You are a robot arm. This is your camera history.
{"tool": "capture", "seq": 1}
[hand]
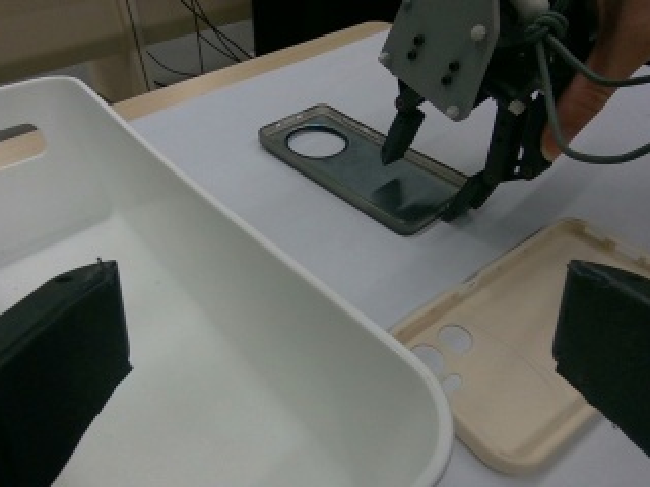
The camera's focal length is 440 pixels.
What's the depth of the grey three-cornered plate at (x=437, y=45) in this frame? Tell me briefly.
The depth is 0.211 meters.
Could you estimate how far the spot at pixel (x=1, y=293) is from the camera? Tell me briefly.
The spot at pixel (x=1, y=293) sits about 0.245 meters away.
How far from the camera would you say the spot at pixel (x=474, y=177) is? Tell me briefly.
Approximately 0.282 meters.
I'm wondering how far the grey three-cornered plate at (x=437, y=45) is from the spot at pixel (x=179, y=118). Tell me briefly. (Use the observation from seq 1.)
Approximately 0.289 meters.
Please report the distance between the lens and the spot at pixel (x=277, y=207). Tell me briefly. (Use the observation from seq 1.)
About 0.319 meters.
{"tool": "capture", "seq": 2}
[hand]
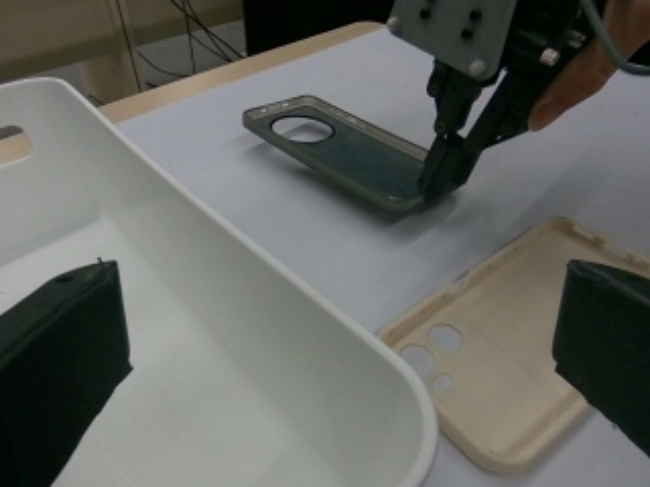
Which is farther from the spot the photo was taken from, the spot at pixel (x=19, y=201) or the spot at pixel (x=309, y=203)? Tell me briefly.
That's the spot at pixel (x=309, y=203).
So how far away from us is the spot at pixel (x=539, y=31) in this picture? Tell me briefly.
0.200 meters from the camera.
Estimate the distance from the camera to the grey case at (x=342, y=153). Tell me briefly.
That's 0.331 meters.
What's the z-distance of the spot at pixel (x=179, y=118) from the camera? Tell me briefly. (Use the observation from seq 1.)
0.423 meters or so.
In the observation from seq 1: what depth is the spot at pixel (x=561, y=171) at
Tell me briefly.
Around 0.360 meters.
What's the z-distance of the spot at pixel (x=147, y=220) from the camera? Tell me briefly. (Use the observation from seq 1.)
0.234 meters, roughly.
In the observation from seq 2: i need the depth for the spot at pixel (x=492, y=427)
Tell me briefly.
That's 0.199 meters.
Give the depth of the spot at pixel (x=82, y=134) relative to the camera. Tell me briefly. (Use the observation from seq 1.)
0.254 meters.
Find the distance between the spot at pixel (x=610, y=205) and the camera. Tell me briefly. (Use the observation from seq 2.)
It's 0.325 meters away.
